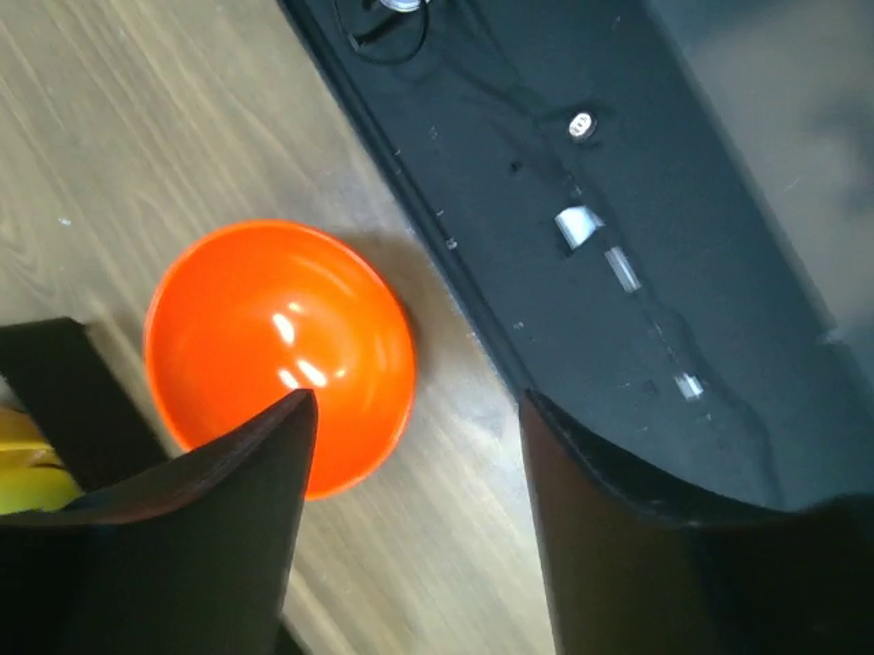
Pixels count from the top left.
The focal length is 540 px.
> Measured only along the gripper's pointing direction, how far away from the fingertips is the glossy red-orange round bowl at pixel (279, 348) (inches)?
Around 2.8 in forward.
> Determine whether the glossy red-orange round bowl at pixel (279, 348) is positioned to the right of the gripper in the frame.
No
